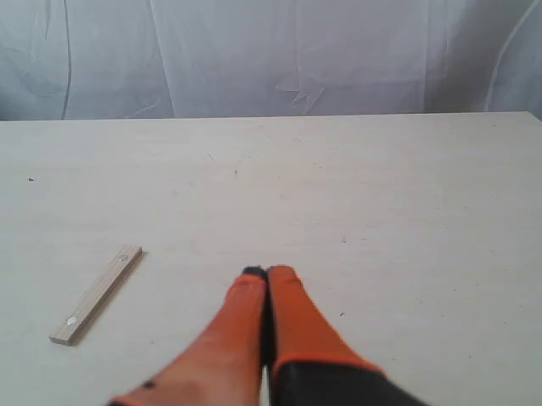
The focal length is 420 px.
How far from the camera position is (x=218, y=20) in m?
0.727

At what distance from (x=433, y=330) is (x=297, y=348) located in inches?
11.34

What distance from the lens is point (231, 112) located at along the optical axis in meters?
0.828

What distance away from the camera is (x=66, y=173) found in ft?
1.824

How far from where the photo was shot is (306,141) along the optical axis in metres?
0.609

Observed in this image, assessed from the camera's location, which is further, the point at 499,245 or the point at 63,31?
the point at 63,31

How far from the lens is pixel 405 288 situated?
0.365 meters

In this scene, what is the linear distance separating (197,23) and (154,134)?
23.3 centimetres

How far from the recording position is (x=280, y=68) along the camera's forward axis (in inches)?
30.14

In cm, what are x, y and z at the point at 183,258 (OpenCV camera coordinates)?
(-8.4, 5.4, 40.7)

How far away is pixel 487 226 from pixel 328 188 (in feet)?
0.561

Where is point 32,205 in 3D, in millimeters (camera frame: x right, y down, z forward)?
(-278, 2, 494)

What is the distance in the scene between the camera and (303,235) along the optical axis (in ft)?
1.404

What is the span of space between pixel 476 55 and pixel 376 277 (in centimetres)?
54.4

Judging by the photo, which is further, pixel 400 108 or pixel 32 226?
pixel 400 108

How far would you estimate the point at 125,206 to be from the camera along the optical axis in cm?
48.4

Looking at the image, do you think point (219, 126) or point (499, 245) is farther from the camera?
point (219, 126)
